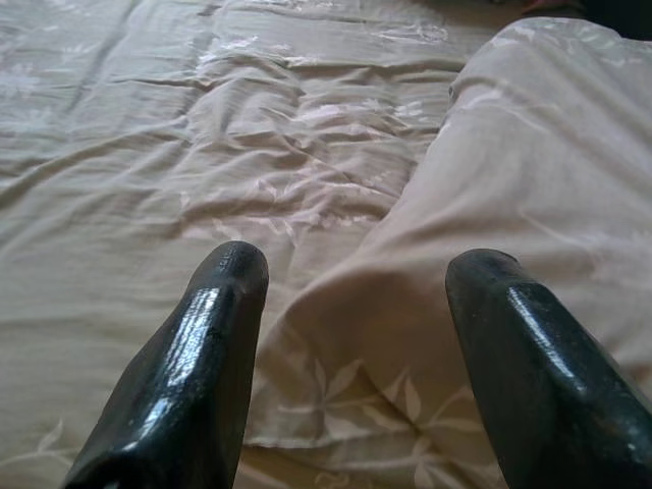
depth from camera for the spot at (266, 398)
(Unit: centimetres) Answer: Approximately 28.4 centimetres.
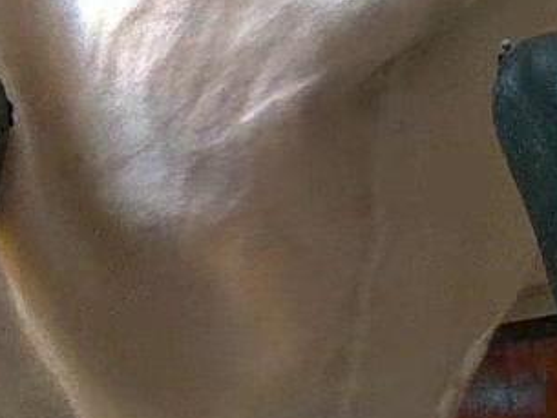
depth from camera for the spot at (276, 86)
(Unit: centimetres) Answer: Approximately 9.6 centimetres.
